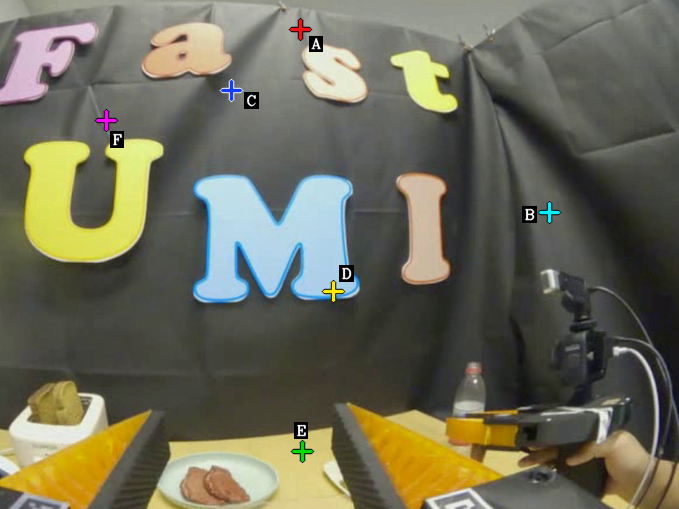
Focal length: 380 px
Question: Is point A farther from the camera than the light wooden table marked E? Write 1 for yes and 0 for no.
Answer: 1

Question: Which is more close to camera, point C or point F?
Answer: That would be point F.

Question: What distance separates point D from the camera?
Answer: Point D sits about 87.5 cm away.

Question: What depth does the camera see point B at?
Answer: Approximately 82.5 cm.

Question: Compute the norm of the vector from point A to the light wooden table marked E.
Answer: About 133.6 cm.

